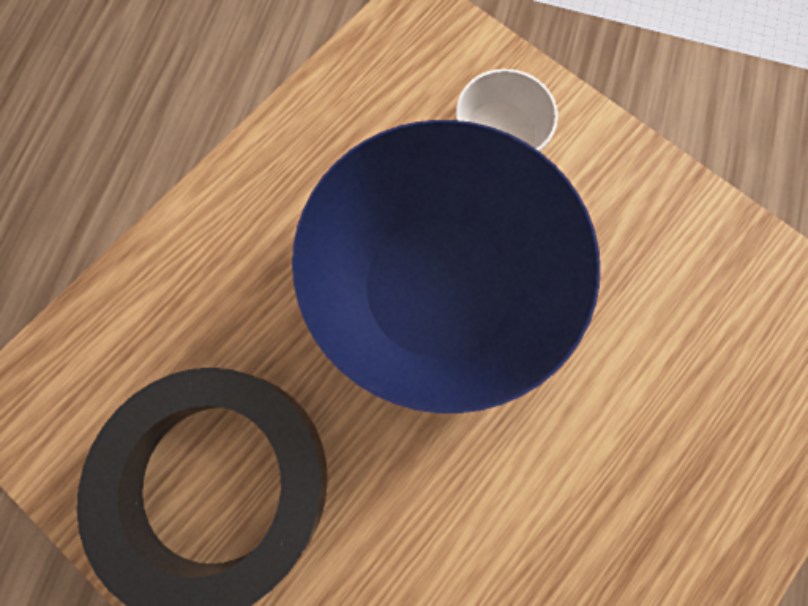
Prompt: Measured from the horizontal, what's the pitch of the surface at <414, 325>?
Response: 0 deg

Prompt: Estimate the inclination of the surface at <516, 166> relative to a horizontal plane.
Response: 73 deg

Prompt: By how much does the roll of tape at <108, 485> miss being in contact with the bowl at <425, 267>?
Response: 3 centimeters

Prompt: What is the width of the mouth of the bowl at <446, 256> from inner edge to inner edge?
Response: 14 centimeters

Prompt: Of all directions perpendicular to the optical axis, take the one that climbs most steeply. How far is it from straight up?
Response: 76 deg

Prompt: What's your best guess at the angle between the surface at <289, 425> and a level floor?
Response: 0 deg

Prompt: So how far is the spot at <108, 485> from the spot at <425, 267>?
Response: 19 centimeters

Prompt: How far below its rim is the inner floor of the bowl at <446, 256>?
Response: 5 centimeters

